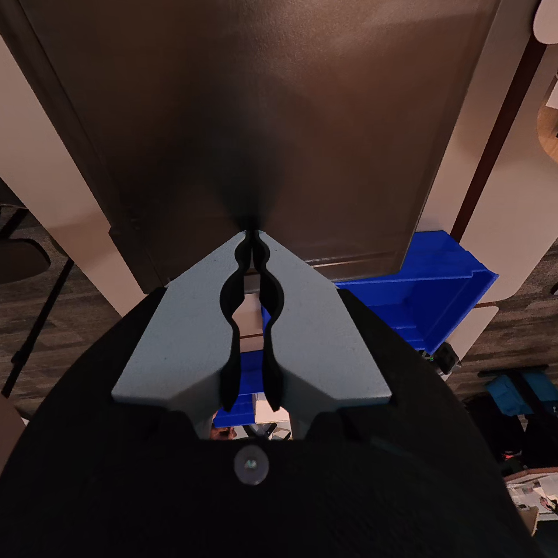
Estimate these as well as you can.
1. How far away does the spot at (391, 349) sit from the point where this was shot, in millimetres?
Around 79 millimetres.
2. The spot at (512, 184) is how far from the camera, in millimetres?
That's 423 millimetres.
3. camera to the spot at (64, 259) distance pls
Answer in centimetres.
About 134.8 centimetres from the camera.
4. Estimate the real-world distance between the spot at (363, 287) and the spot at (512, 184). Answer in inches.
10.0 inches or so.
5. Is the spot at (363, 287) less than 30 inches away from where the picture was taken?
Yes
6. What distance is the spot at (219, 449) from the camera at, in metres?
0.053 metres from the camera.
